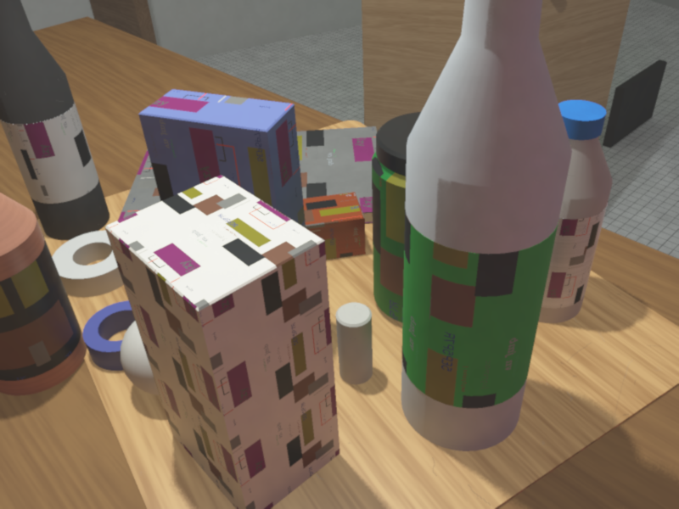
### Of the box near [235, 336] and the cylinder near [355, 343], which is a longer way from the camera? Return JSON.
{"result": "cylinder"}

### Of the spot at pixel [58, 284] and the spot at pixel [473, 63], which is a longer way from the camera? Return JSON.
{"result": "spot at pixel [58, 284]"}

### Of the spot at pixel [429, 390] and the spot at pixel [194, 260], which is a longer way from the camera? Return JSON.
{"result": "spot at pixel [429, 390]"}

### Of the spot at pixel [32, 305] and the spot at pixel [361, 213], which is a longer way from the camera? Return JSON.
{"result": "spot at pixel [361, 213]"}

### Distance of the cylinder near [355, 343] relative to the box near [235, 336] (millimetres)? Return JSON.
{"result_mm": 141}

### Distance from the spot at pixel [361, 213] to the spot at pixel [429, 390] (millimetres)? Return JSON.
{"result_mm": 198}

